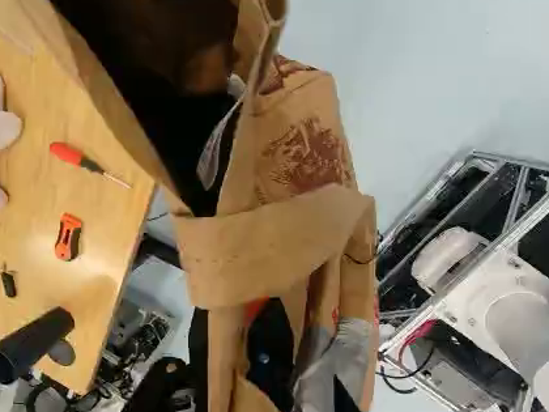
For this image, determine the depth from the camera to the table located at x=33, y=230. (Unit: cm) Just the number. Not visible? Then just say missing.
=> 64.2
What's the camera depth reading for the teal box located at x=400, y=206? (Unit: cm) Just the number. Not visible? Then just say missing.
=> missing
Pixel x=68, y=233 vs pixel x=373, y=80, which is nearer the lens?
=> pixel x=68, y=233
